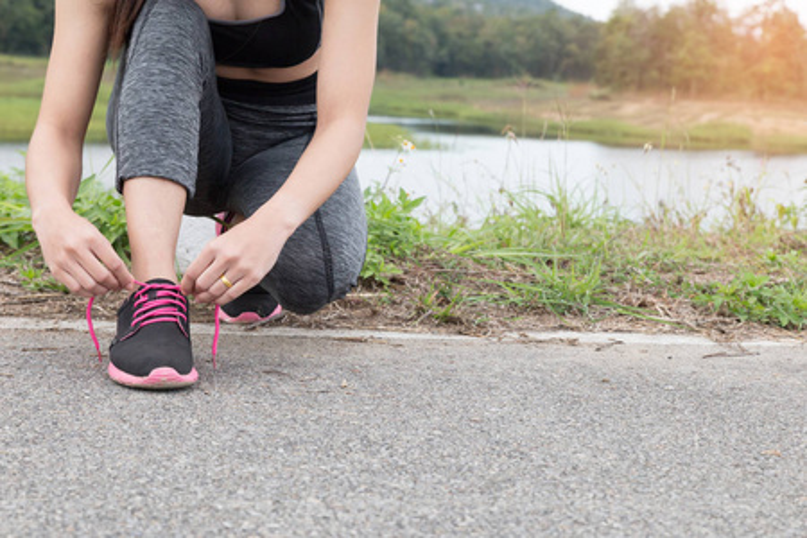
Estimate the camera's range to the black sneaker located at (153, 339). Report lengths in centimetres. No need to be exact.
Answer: around 130 cm
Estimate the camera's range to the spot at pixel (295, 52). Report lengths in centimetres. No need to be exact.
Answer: around 160 cm
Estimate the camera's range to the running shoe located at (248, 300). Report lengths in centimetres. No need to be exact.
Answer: around 169 cm
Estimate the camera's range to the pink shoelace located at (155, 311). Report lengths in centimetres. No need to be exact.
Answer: around 130 cm
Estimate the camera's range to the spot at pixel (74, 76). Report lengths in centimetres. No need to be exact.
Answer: around 139 cm
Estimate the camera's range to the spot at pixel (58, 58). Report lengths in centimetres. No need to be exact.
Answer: around 139 cm
